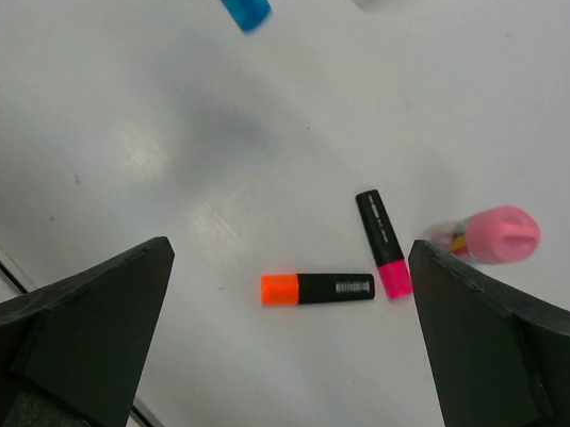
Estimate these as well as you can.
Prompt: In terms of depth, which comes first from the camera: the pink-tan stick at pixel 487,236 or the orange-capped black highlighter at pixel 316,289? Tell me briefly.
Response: The pink-tan stick is closer to the camera.

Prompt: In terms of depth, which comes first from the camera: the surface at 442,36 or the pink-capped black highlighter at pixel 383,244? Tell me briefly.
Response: The pink-capped black highlighter at pixel 383,244 is closer to the camera.

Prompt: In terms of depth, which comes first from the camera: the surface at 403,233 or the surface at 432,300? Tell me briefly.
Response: The surface at 432,300 is closer to the camera.

